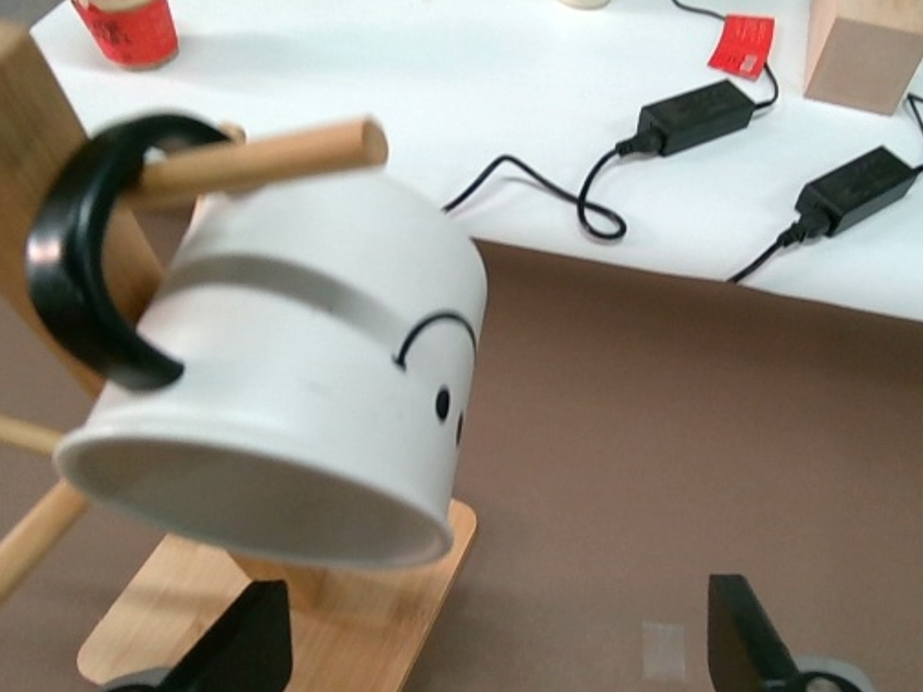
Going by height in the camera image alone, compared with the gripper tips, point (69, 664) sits lower.
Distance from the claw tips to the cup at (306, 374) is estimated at 2.7 in.
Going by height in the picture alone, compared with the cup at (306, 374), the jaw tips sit lower.
